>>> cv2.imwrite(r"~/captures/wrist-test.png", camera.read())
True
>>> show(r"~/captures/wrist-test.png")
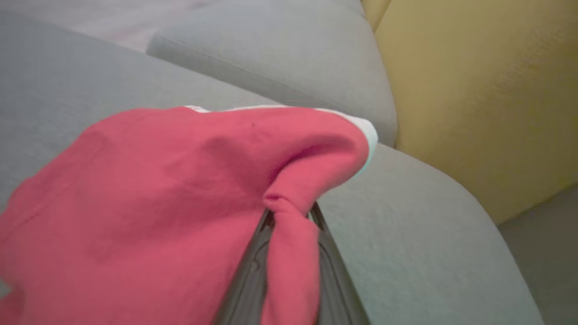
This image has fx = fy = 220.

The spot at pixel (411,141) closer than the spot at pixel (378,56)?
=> yes
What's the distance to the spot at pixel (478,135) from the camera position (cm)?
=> Relative to the camera, the spot at pixel (478,135) sits at a depth of 37.8 cm.
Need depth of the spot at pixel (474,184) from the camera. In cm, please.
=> The spot at pixel (474,184) is at a depth of 43.5 cm.
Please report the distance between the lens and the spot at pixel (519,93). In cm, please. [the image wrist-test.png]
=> The depth of the spot at pixel (519,93) is 32.1 cm.
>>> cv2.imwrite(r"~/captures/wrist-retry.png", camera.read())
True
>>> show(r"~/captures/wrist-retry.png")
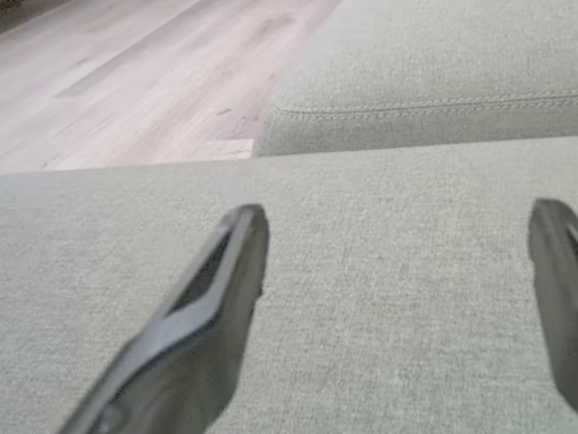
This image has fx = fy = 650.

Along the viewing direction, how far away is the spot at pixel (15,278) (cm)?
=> The estimated depth of the spot at pixel (15,278) from the camera is 32.0 cm.
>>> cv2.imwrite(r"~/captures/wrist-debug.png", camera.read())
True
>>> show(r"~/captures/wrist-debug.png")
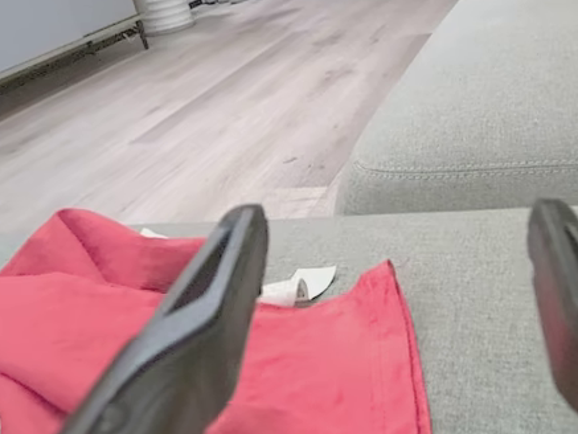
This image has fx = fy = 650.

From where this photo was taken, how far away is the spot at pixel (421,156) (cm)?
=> The spot at pixel (421,156) has a depth from the camera of 57.6 cm.
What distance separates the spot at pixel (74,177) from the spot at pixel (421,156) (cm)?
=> distance from the spot at pixel (74,177) to the spot at pixel (421,156) is roughly 137.0 cm
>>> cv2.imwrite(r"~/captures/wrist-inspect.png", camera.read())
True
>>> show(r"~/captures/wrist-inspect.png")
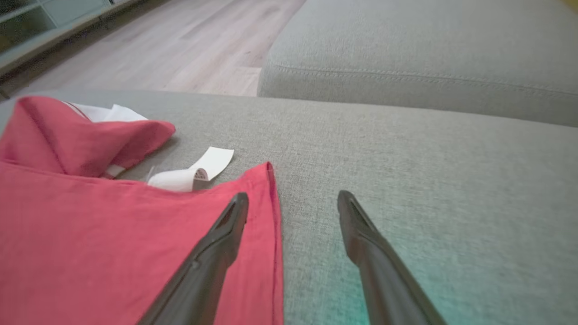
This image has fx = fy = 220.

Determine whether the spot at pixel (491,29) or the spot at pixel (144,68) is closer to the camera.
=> Of the spot at pixel (144,68) and the spot at pixel (491,29), the one nearer the lens is the spot at pixel (491,29).
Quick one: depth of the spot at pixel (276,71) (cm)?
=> The picture puts the spot at pixel (276,71) at a depth of 37.3 cm.
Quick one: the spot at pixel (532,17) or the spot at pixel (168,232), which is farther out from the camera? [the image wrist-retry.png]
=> Comparing the spot at pixel (168,232) with the spot at pixel (532,17), the object at greater depth is the spot at pixel (532,17).
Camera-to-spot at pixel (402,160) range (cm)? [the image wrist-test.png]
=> The spot at pixel (402,160) sits 33.8 cm from the camera.
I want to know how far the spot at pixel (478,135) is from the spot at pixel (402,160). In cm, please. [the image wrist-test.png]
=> The spot at pixel (478,135) and the spot at pixel (402,160) are 16.9 cm apart.
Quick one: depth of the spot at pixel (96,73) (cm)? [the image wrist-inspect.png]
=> From the lens, the spot at pixel (96,73) is about 130.0 cm away.
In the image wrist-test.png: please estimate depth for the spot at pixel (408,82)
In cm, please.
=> The z-distance from the camera to the spot at pixel (408,82) is 58.2 cm.
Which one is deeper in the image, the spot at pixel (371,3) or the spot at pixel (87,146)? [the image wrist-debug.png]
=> Seen from the camera, of the spot at pixel (87,146) and the spot at pixel (371,3) the further one is the spot at pixel (371,3).
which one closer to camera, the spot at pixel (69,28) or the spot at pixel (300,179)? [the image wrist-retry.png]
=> Of the spot at pixel (69,28) and the spot at pixel (300,179), the one in front from the camera's view is the spot at pixel (300,179).
